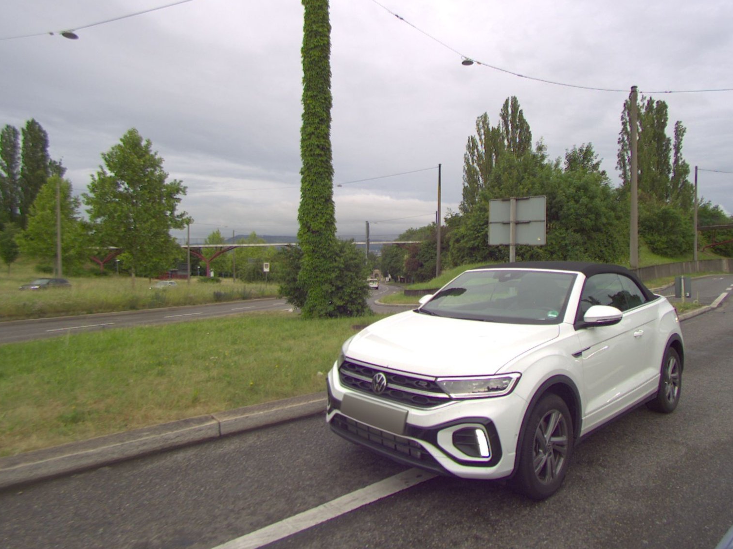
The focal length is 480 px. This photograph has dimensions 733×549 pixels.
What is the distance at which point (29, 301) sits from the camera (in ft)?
69.1

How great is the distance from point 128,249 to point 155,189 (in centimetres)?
541

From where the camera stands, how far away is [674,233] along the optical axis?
4655 centimetres

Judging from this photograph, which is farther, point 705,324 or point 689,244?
point 689,244

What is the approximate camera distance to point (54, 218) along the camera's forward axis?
5170 cm

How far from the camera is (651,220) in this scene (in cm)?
4722

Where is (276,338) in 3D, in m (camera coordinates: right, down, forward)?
(-1.63, 1.13, 8.88)

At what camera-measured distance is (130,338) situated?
10716mm

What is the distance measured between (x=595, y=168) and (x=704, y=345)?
33587mm

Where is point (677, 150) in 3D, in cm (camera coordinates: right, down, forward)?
(4895, -1874, 7453)

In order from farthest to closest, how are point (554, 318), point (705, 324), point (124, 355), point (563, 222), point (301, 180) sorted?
point (563, 222), point (301, 180), point (705, 324), point (124, 355), point (554, 318)

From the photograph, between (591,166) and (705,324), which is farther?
(591,166)

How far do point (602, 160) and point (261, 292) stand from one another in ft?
98.8

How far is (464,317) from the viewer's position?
3.85 m

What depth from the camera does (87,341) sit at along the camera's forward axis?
10.3 metres

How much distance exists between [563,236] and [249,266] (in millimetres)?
35849

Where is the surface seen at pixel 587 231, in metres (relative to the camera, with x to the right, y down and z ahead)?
(16.08, -2.97, 34.65)

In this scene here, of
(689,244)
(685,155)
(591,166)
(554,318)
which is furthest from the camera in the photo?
(685,155)

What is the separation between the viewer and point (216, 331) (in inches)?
460

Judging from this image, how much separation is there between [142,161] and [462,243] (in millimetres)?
23538

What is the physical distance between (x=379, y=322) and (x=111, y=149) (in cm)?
3275

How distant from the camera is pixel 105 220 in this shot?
32.6 meters
